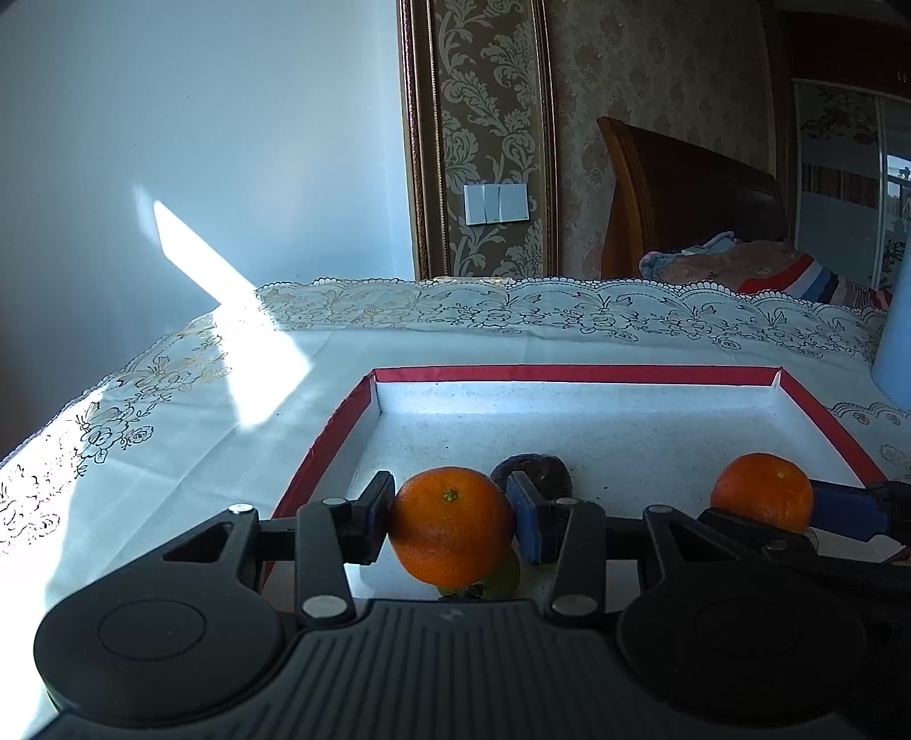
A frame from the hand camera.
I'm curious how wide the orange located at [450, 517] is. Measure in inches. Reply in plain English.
The real width of the orange located at [450, 517] is roughly 1.5 inches.
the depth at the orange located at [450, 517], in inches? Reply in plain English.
In this image, the depth of the orange located at [450, 517] is roughly 4.8 inches.
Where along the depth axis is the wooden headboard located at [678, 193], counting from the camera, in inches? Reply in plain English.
The distance between the lens and the wooden headboard located at [678, 193] is 45.5 inches.
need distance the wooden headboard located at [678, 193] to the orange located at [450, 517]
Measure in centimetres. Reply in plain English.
The orange located at [450, 517] lies at a distance from the wooden headboard located at [678, 193] of about 143.1 centimetres.
